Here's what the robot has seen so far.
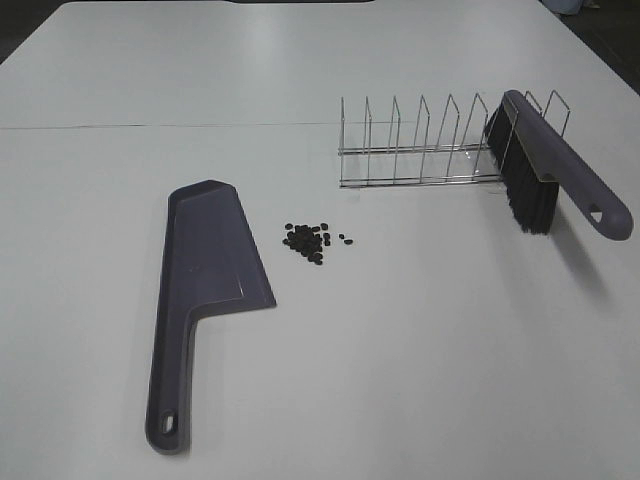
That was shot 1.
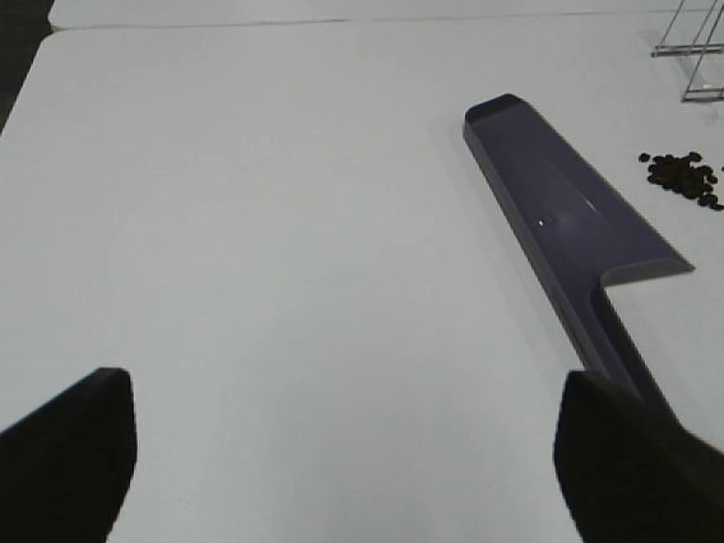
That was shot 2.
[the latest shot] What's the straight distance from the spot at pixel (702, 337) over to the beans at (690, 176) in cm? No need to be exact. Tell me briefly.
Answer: My estimate is 15 centimeters.
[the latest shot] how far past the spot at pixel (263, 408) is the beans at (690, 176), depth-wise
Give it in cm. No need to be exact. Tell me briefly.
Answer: Estimated 13 centimeters.
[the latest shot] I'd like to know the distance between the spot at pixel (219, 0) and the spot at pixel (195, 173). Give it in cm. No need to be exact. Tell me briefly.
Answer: Around 26 centimeters.
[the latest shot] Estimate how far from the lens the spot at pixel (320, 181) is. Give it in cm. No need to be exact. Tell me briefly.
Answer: Around 50 centimeters.
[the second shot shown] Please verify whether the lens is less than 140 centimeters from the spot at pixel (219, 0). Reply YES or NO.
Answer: YES
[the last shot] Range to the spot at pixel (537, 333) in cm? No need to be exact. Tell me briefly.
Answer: Roughly 42 centimeters.
